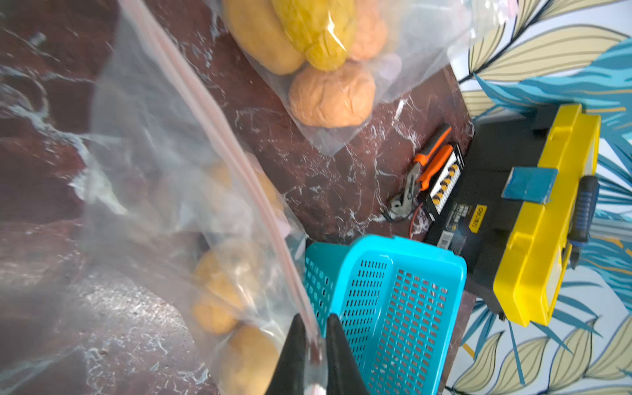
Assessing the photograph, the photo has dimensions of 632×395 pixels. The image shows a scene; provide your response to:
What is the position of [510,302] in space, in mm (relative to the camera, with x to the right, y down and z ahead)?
(302, 154, 340)

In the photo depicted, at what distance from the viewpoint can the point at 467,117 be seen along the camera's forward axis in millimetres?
490

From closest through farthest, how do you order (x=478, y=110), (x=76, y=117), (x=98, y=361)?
1. (x=76, y=117)
2. (x=98, y=361)
3. (x=478, y=110)

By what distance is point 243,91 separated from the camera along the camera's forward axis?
220 mm

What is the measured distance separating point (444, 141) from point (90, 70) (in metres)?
0.515

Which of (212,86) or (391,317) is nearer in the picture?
(212,86)

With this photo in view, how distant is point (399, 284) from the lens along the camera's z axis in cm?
38.8

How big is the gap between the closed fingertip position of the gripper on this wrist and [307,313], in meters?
0.009

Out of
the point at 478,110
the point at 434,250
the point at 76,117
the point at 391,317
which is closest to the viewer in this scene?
the point at 76,117

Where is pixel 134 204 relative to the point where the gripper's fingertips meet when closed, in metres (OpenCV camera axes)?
(-0.149, -0.044, 0.087)

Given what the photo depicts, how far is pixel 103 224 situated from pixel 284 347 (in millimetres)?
188

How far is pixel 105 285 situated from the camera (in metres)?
0.180

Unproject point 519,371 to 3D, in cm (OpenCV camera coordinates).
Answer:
(54.6, 43.6, 58.7)

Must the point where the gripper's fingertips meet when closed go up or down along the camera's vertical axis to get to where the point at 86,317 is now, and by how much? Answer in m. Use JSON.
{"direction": "down", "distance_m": 0.040}

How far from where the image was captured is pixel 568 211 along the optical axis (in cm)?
32.7

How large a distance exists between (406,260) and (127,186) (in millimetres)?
380

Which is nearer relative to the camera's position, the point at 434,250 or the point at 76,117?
the point at 76,117

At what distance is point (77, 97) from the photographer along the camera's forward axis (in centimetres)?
15.7

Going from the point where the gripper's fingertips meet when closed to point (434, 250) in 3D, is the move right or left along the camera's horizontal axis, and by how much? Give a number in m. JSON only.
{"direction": "right", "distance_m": 0.145}

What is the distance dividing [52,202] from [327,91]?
22.3cm

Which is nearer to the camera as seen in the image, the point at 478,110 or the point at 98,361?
the point at 98,361

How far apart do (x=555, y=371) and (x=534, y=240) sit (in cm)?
49.2

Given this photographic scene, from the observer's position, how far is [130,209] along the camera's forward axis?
0.595 feet

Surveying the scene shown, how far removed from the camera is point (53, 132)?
15.3 cm

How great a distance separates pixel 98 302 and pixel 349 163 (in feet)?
0.945

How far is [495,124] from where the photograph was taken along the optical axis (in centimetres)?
49.3

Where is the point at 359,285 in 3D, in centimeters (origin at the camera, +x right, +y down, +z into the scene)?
(7.3, 13.5, 35.8)
